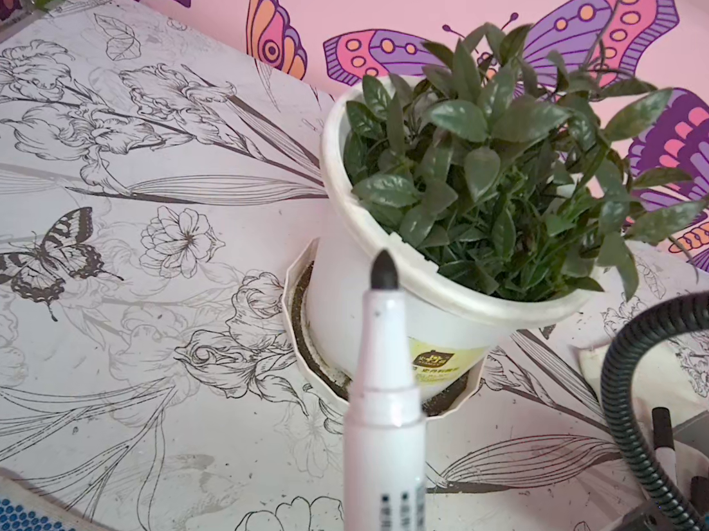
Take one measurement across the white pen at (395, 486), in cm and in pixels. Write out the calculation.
Actual span ≈ 1.2 cm
Edge pixels: (345, 486), (424, 486)
Span in pixels = 424 − 345 = 79 px
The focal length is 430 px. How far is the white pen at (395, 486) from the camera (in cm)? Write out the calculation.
Distance = focal length × actual span ÷ span in pixels = 430 × 1.2 ÷ 79 = 6.5 cm
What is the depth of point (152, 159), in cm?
35.3
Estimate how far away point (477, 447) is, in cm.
31.9
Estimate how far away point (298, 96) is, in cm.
45.9
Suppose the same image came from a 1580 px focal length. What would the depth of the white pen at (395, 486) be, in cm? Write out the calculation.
Distance = focal length × actual span ÷ span in pixels = 1580 × 1.2 ÷ 79 = 24.0 cm
